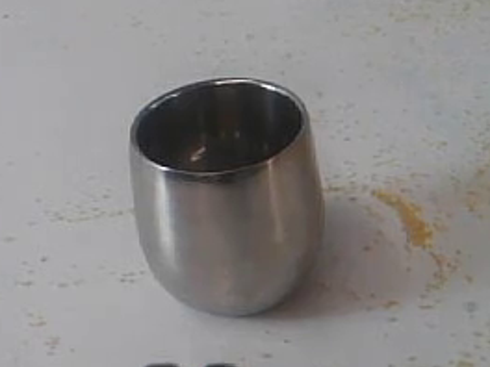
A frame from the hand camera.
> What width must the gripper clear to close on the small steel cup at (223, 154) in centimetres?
6.8 centimeters
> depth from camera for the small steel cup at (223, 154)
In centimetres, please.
36.7 centimeters
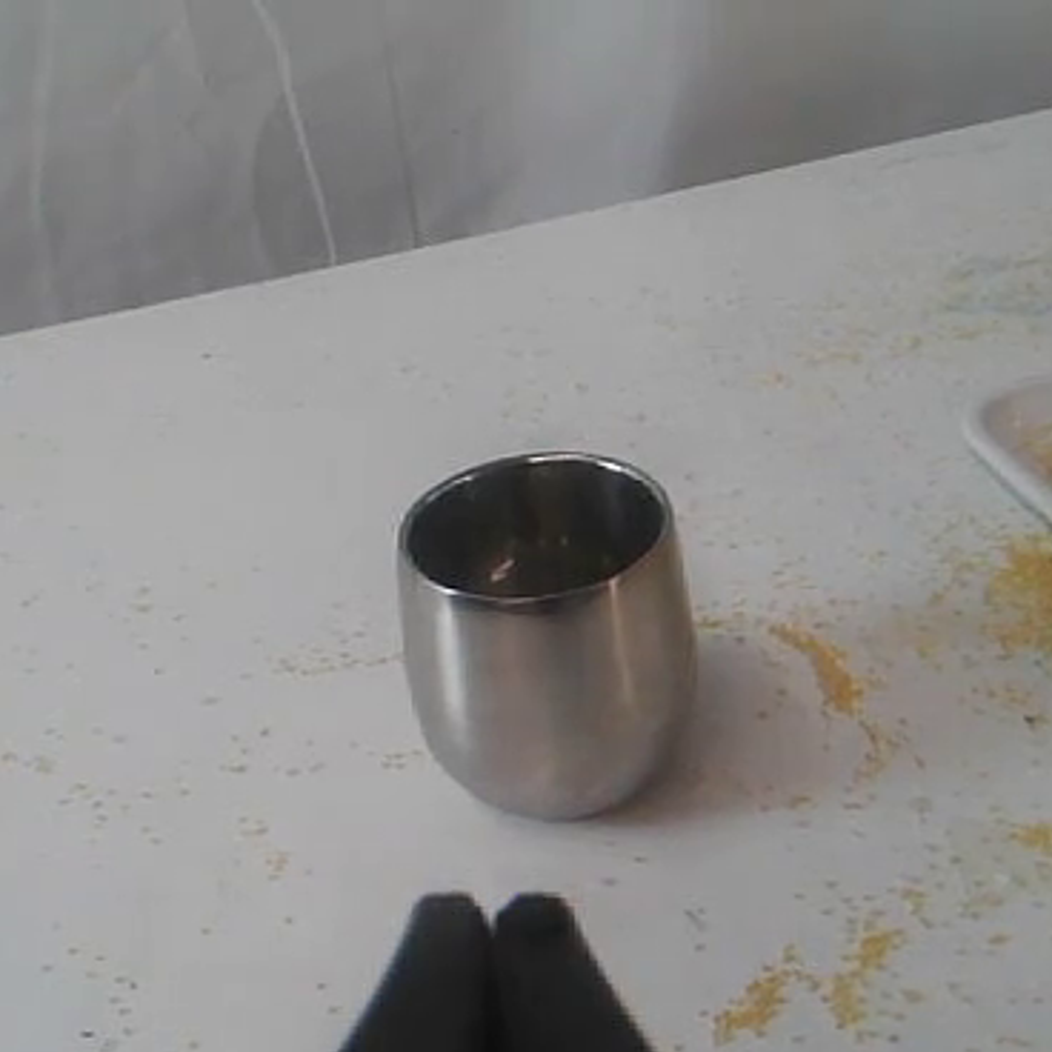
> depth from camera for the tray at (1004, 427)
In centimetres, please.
48.3 centimeters
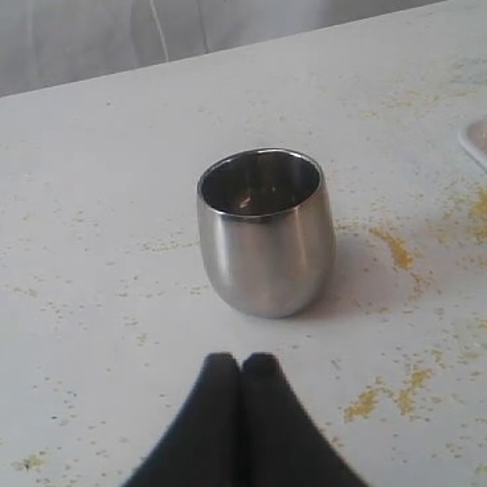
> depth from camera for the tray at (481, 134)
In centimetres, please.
48.5 centimeters
